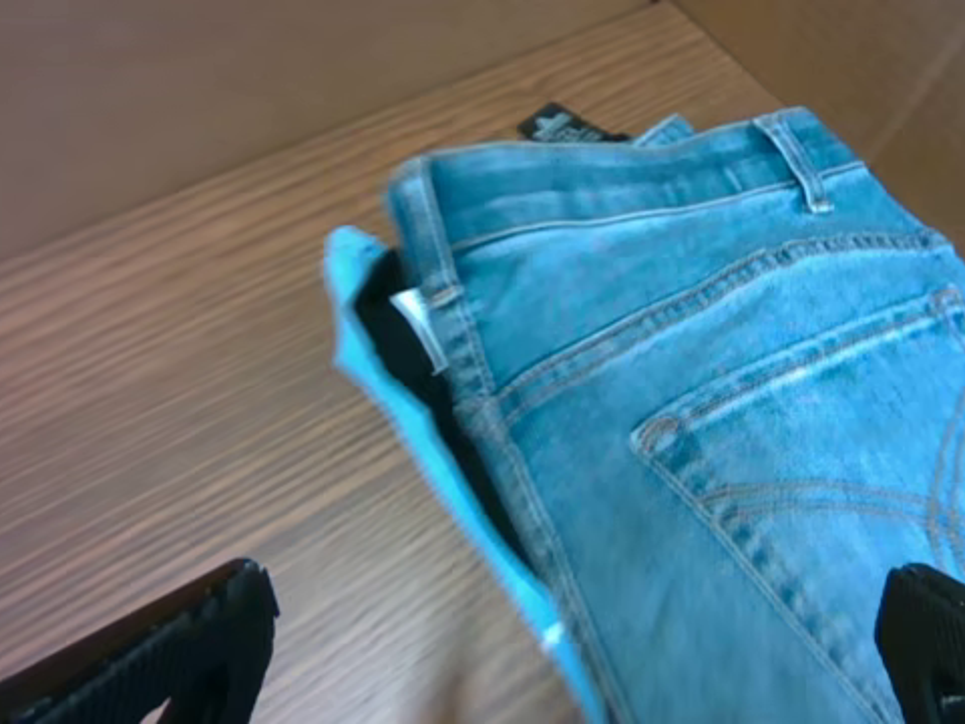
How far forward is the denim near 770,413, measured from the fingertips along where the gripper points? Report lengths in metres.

0.12 metres or so.

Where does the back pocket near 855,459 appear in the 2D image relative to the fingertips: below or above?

In the 2D image, the back pocket near 855,459 is above the fingertips.

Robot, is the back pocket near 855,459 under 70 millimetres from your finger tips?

no

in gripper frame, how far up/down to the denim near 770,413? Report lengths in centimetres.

Go 4 centimetres down.

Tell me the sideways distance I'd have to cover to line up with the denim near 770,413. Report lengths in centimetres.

Best guess: 6 centimetres right.

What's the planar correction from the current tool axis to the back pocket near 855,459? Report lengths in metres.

Move 0.09 metres right and 0.05 metres down.

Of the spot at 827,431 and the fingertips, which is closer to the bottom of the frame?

The fingertips are nearer the bottom of the frame than the spot at 827,431.

